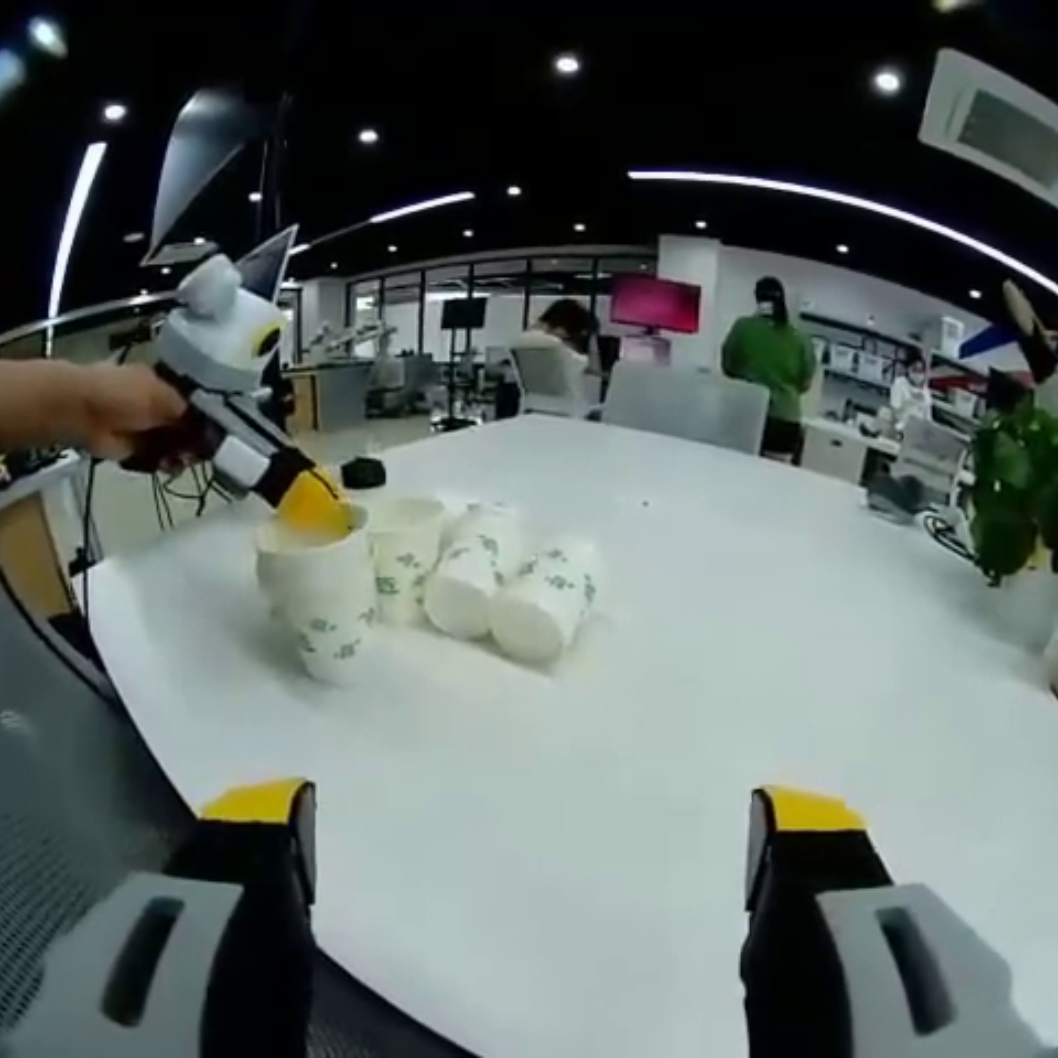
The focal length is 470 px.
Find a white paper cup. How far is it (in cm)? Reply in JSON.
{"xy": [406, 527], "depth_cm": 31.5}
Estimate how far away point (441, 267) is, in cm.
486.6
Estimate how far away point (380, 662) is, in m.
0.304
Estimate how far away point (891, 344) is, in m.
3.447
